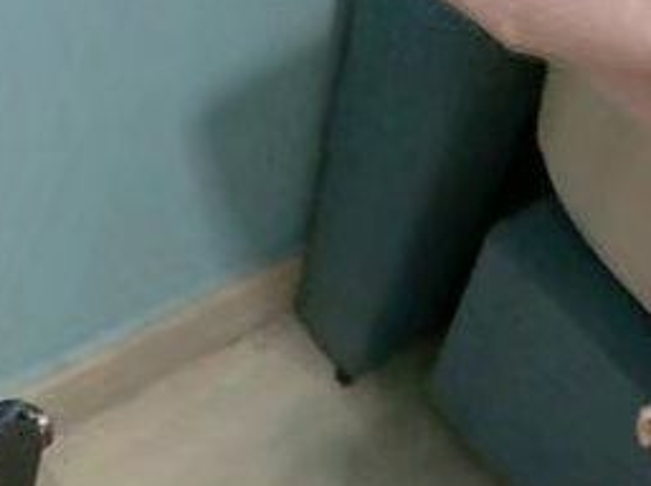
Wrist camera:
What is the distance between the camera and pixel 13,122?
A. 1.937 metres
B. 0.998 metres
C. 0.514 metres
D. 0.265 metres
C. 0.514 metres
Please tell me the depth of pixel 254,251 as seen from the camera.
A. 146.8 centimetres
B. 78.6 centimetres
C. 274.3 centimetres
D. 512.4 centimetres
B. 78.6 centimetres
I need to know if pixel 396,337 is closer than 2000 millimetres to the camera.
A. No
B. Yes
B. Yes
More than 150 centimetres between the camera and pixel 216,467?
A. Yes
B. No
B. No
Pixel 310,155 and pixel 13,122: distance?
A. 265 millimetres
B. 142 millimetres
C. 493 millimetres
A. 265 millimetres
